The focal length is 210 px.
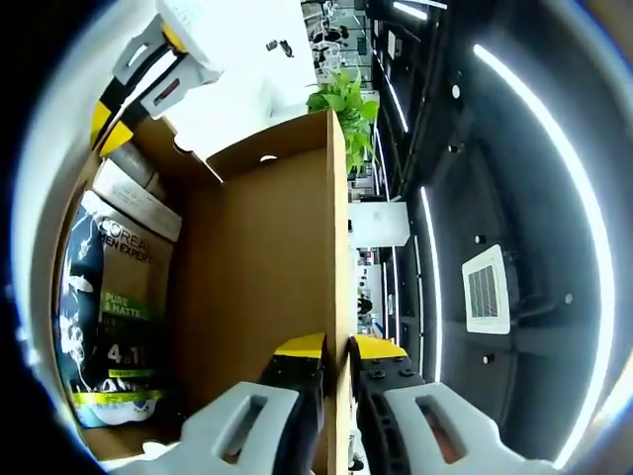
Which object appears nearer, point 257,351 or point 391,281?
point 257,351

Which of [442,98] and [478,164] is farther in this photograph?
[442,98]

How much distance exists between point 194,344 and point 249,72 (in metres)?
0.624

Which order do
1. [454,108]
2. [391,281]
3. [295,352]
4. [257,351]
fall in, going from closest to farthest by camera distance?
[295,352]
[257,351]
[454,108]
[391,281]

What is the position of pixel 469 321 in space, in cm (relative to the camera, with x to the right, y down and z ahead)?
(206.3, 119.7, 244.9)

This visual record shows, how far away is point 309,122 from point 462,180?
347.8cm

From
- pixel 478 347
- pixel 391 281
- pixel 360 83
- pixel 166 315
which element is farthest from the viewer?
pixel 391 281

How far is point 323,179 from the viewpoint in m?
0.174

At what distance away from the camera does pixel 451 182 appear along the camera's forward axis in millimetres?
3110

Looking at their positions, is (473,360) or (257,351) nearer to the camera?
(257,351)

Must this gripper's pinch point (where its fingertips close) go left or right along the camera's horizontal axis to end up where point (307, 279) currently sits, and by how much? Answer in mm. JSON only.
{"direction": "left", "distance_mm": 29}

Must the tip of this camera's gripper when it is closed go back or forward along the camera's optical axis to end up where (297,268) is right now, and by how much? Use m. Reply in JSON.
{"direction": "forward", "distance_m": 0.025}

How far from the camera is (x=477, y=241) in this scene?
8.235 ft

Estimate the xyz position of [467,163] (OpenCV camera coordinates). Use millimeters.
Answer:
(2101, -1199, 2557)

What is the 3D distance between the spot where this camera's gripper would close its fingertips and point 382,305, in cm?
548.1

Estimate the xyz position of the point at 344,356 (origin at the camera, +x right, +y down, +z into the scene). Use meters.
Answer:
(0.008, 0.066, 0.106)

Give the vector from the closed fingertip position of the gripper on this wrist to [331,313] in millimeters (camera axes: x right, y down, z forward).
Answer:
(-11, -17, -21)

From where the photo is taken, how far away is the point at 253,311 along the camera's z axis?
0.151 m

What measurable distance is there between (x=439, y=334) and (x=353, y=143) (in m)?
4.097

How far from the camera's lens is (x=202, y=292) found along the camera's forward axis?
0.563 ft

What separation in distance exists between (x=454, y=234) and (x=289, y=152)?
3.656m

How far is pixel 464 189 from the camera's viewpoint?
275.0cm

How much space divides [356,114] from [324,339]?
603 millimetres

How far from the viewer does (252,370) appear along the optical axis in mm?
132

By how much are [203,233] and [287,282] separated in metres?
0.121

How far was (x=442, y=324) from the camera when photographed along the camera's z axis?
11.043ft

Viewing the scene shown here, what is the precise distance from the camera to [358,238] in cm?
497.2
